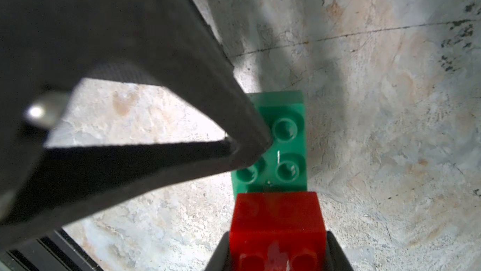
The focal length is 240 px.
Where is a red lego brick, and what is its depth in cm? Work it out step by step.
Location: (276, 235)
Opposite edges: (232, 257), (323, 257)
Span in pixels = 323 − 232 = 91 px
Real span ≈ 3.0 cm
Distance = focal length × real span ÷ span in pixels = 240 × 3.0 ÷ 91 = 7.9 cm
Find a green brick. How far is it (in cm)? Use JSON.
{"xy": [279, 171], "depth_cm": 9.3}
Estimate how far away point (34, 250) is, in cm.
16.8
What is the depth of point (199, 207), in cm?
15.2
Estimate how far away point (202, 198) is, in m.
0.149
